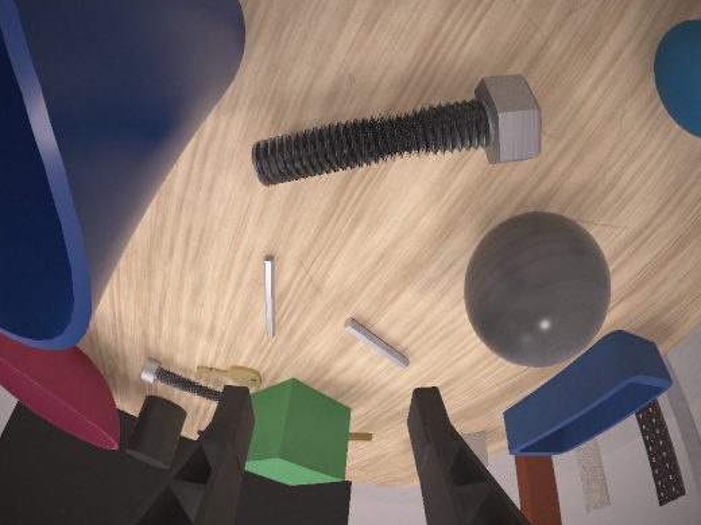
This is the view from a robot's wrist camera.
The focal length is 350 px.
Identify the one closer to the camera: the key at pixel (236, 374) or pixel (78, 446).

the key at pixel (236, 374)

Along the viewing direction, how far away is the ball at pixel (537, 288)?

93 mm

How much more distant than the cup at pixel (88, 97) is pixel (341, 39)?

67 mm

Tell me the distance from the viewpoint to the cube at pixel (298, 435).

199 mm

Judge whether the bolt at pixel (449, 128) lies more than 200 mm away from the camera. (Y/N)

N

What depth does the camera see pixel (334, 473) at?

203 mm

